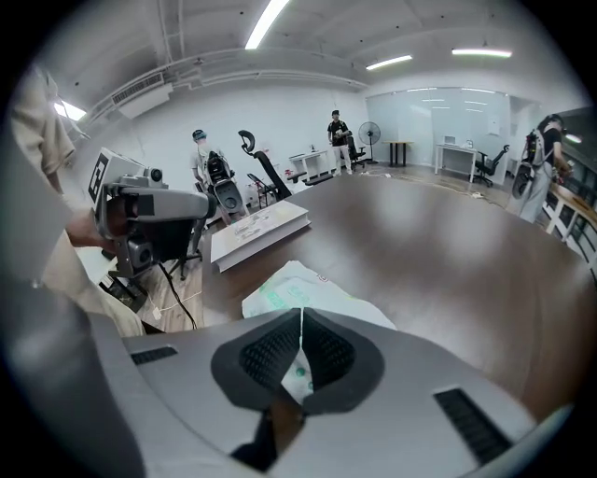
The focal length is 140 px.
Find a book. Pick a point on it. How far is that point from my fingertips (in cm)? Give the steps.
Where the fingertips would meet: at (293, 306), depth ≈ 10.7 cm
Book: at (270, 224), depth ≈ 36.2 cm
Ahead = object depth - fingertip depth = 36.2 - 10.7 = 25.5 cm
Right of the fingertips ≈ -7.5 cm
Down from the fingertips ≈ -9.4 cm
Straight-line distance = √(ahead² + right² + down²) = √(25.5² + (-7.5)² + (-9.4)²) = 28.2 cm
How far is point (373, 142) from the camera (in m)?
3.819
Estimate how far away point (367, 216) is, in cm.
35.5
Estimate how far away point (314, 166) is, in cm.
371.8
